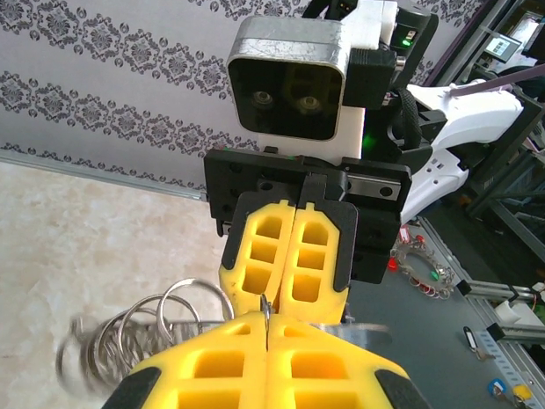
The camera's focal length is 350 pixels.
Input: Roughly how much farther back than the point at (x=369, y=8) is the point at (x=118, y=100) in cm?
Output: Approx. 45.7 cm.
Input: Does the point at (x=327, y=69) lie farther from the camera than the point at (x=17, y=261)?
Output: Nope.
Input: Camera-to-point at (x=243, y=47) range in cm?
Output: Approx. 11.8 cm.
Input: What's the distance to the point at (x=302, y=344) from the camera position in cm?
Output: Approx. 7.4 cm.
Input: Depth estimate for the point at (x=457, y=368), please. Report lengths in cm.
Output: Approx. 61.0 cm.
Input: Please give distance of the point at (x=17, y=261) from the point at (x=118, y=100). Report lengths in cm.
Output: Approx. 31.1 cm.
